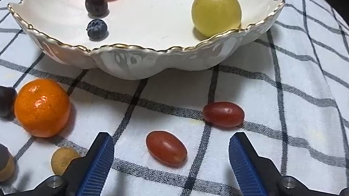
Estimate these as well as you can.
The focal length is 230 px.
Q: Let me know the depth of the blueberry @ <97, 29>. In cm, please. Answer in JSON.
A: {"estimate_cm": 21.7}
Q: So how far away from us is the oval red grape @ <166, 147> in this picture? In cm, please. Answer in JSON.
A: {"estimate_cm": 14.0}
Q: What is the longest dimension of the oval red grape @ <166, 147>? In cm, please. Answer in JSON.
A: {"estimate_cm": 3.0}
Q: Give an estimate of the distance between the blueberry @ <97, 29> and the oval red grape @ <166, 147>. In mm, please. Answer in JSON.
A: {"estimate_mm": 137}
